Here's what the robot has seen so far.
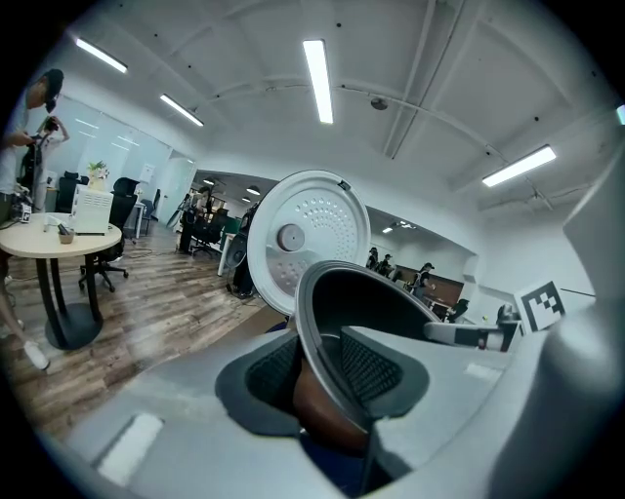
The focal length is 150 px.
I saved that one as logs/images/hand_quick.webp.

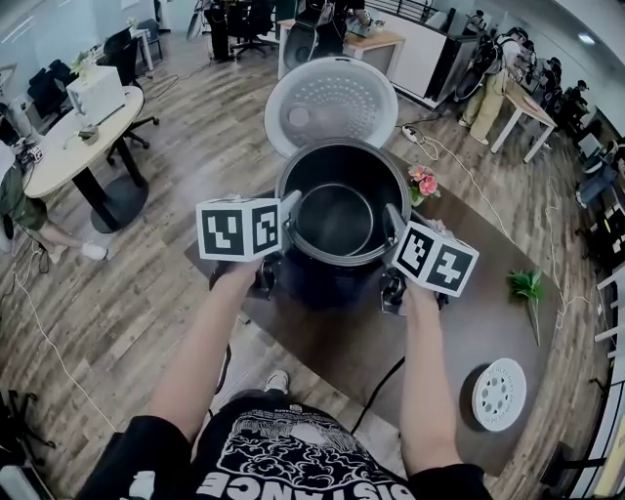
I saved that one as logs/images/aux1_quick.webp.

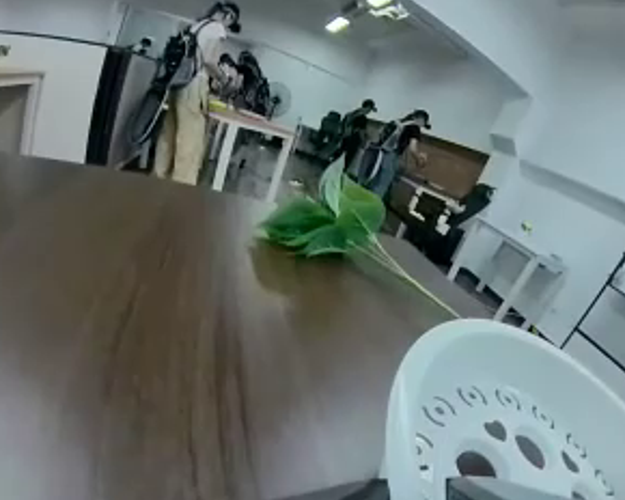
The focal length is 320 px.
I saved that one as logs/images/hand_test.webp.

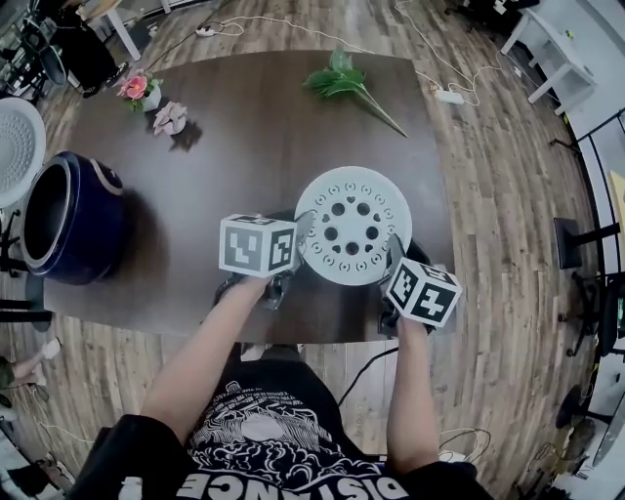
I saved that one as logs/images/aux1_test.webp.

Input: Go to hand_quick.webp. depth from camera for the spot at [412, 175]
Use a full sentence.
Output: Looking through the camera, the spot at [412, 175] is about 2.568 meters away.
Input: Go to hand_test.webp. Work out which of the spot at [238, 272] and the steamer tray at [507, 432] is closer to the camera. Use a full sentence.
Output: Between the spot at [238, 272] and the steamer tray at [507, 432], the one that comes first in depth is the steamer tray at [507, 432].
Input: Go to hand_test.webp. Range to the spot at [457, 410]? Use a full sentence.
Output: The range from the camera to the spot at [457, 410] is 0.140 meters.
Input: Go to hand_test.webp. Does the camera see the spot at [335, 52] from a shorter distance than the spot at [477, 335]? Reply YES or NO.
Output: NO.
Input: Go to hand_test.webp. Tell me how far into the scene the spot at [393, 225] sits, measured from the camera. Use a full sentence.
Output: The estimated depth of the spot at [393, 225] from the camera is 4.157 meters.
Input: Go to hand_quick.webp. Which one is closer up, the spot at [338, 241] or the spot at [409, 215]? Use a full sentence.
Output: The spot at [338, 241] and the spot at [409, 215] differ in depth, and the closer of them is the spot at [338, 241].
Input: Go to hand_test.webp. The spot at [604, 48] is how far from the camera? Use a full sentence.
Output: The estimated depth of the spot at [604, 48] from the camera is 2.161 meters.
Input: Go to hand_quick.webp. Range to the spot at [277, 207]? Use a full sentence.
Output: Along the camera's viewing axis, the spot at [277, 207] is 0.199 meters out.
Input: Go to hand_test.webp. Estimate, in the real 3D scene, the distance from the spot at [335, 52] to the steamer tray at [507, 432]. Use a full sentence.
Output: Measured in 3D, the distance from the spot at [335, 52] to the steamer tray at [507, 432] is 6.599 meters.
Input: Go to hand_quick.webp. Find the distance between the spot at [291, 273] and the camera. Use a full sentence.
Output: The spot at [291, 273] has a depth from the camera of 0.241 meters.
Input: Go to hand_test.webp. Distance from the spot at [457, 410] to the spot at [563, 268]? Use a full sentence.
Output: A straight line from the spot at [563, 268] to the spot at [457, 410] would be 2.858 meters long.
